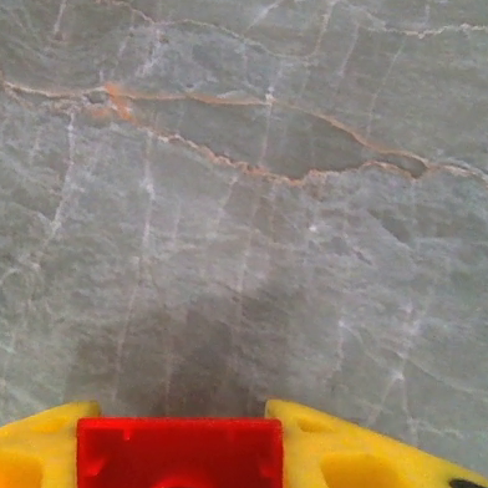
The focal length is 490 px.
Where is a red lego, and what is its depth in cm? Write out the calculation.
Position in the image: (179, 479)
Edge pixels: (77, 481), (283, 481)
Apparent size = 283 - 77 = 206 px
Actual size ≈ 2.8 cm
Depth = focal length · actual size / apparent size = 490 · 2.8 / 206 = 6.7 cm
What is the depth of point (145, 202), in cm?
10.7
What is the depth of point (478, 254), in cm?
10.0
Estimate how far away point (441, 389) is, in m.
0.095
